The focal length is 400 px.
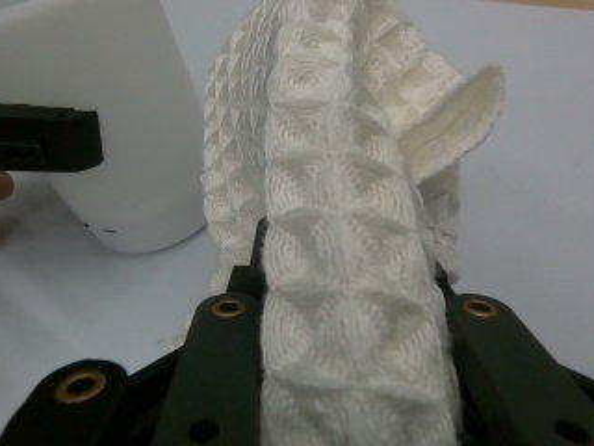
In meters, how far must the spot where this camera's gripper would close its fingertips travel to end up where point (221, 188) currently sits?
0.048

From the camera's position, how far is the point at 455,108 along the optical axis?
0.317ft

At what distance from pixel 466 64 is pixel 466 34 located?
0.043 m

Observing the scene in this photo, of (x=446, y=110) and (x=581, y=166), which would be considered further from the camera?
(x=581, y=166)

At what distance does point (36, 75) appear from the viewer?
138 millimetres

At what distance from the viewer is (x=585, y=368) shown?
14.7 cm

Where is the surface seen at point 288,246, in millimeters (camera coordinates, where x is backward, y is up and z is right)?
(-70, -4, -1)

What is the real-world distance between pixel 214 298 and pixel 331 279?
28 mm

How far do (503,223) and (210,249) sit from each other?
14.6cm

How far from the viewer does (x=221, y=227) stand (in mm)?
139

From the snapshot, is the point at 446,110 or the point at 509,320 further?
the point at 446,110

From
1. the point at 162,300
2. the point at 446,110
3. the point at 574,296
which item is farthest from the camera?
the point at 162,300

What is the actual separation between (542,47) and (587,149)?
0.107 metres

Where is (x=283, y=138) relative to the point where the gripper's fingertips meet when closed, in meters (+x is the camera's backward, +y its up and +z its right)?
(0.033, 0.023, -0.012)

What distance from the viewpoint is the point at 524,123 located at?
23.4cm

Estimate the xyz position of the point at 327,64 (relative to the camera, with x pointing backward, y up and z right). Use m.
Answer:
(-0.086, 0.034, 0.007)

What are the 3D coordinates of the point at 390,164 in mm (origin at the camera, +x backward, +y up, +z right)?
(-77, 11, 18)

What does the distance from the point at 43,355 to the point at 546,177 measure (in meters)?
0.261

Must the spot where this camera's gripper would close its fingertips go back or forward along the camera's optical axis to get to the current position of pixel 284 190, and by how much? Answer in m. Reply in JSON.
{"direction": "back", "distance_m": 0.037}

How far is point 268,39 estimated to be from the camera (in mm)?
103

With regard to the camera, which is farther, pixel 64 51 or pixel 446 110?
pixel 64 51

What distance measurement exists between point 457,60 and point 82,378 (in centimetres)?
30.2

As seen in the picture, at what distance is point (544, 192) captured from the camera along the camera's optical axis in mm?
200

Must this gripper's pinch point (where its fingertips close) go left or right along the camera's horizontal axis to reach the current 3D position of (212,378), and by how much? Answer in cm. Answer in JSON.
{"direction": "left", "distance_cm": 2.2}

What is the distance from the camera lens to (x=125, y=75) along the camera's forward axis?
152 millimetres

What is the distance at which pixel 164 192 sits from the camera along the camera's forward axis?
192mm

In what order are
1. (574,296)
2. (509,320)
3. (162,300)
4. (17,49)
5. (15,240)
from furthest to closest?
(15,240)
(162,300)
(574,296)
(17,49)
(509,320)
